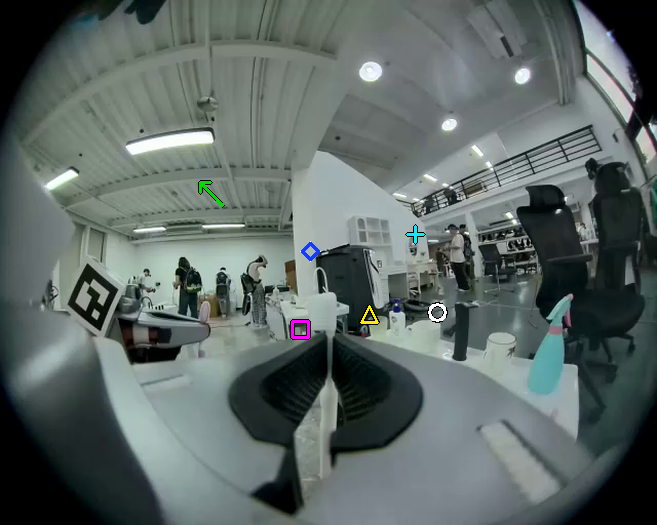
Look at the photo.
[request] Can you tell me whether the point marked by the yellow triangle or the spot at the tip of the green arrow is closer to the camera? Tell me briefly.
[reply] The point marked by the yellow triangle, I think.
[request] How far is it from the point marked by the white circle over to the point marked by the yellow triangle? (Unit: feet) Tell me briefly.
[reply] Just about 3.9ft.
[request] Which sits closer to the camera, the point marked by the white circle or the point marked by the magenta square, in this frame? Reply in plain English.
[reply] The point marked by the magenta square, by the look of it.
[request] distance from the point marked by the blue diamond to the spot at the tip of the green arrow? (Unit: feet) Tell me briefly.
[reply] Roughly 8.3ft in a straight line.
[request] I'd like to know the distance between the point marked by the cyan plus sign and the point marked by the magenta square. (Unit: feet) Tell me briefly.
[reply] Just about 13.8ft.
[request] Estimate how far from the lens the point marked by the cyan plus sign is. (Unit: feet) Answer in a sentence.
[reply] I'd say 13.5ft.
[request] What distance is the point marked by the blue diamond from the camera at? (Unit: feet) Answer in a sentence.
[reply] The depth is 6.6ft.
